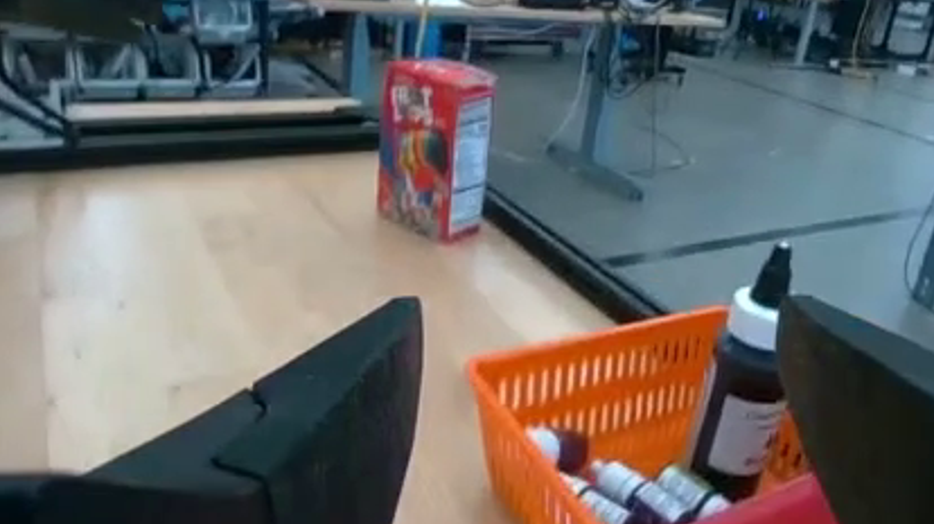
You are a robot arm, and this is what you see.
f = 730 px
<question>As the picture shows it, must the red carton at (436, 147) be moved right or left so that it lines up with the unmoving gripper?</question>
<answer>right</answer>
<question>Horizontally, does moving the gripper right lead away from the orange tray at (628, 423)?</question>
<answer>no</answer>
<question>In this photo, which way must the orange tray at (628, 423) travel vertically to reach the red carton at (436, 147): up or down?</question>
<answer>up</answer>
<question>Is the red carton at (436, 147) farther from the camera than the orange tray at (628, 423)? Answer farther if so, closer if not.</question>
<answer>farther</answer>
